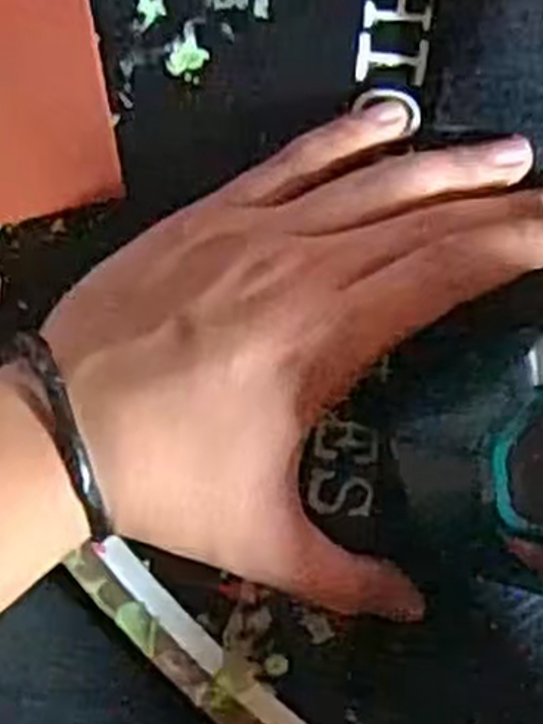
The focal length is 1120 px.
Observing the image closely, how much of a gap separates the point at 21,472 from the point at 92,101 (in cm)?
13.3

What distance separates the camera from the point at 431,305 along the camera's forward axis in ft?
1.08

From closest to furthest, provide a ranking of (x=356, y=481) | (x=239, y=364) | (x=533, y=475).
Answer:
(x=533, y=475), (x=239, y=364), (x=356, y=481)

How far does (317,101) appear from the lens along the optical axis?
37.6 centimetres

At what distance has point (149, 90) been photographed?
0.38 meters

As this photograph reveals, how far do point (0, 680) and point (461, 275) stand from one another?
19.0 cm

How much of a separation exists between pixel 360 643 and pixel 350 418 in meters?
0.08

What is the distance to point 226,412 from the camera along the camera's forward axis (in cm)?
32.6

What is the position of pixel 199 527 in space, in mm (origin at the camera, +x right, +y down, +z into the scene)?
(-22, 50, 336)

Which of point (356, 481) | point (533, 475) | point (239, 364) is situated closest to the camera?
point (533, 475)

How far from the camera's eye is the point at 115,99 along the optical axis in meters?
0.38

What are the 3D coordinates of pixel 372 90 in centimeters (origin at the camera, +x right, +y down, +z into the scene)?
(3.2, -8.7, 37.5)

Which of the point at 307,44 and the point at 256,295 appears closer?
the point at 256,295

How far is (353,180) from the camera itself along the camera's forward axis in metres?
0.35

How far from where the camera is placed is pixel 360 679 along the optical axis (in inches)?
14.66

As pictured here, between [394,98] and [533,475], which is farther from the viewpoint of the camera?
[394,98]

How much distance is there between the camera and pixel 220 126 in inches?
14.81

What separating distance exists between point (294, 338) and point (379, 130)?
83 mm

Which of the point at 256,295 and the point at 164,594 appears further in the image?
the point at 164,594

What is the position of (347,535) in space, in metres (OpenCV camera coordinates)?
(0.025, 0.058, 0.371)

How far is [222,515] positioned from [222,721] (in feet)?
0.28

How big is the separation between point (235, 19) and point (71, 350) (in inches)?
4.95

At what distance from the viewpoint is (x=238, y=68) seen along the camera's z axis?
37.7 centimetres
